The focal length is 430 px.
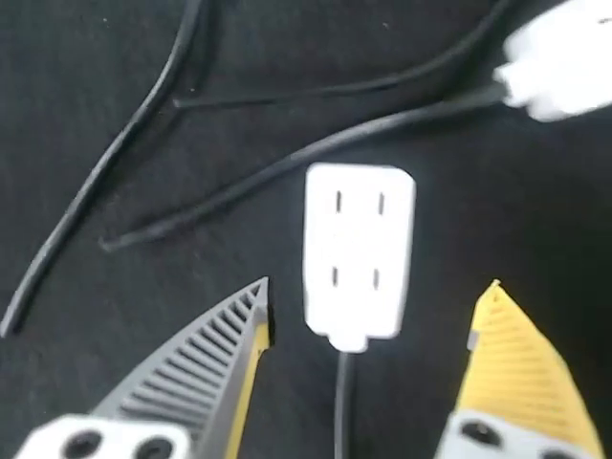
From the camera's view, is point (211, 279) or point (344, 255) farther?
point (211, 279)

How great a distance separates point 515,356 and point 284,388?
3.08 inches

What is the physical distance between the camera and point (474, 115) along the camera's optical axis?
138 mm

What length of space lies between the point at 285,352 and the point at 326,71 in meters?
0.09

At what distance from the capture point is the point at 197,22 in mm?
136

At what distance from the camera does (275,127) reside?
139 mm

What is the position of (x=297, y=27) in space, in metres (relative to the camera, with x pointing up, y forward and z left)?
(0.061, 0.136, -0.001)

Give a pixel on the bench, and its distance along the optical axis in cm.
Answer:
(116,363), 14.8 cm

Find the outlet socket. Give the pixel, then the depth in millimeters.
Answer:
(359,230), 123 millimeters

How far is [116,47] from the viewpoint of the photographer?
0.14m

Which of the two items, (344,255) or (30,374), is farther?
(30,374)

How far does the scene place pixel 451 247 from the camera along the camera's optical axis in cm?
14.2

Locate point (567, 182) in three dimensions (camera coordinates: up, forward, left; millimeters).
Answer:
(14, 139, -87)

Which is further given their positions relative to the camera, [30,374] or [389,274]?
[30,374]

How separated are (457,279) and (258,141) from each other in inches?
3.11

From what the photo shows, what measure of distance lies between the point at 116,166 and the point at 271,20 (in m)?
0.07

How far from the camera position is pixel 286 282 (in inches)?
5.67

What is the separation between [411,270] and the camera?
14.3 centimetres

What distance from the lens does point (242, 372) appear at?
0.10 metres
